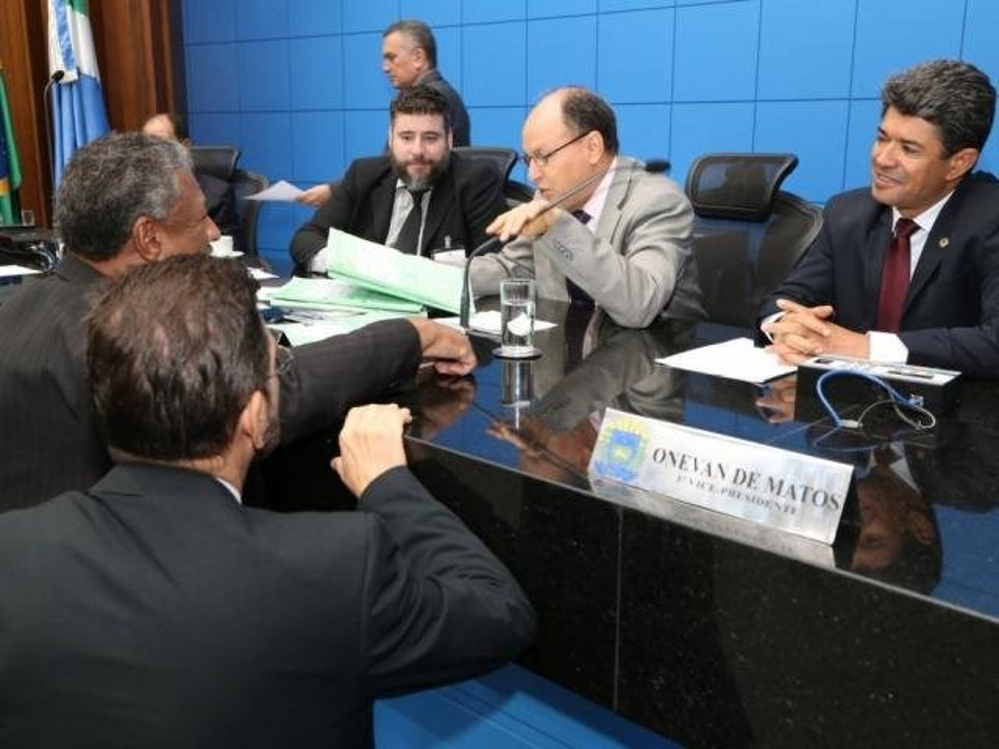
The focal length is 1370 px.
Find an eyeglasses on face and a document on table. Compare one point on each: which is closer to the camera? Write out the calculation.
Eyeglasses on face: pixel (551, 153), depth ≈ 304.2 cm
Document on table: pixel (337, 297), depth ≈ 275.8 cm
Compare the depths: 275.8 < 304.2
Closer: document on table
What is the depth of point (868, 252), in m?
2.745
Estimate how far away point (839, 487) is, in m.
1.775
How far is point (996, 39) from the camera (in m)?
4.043
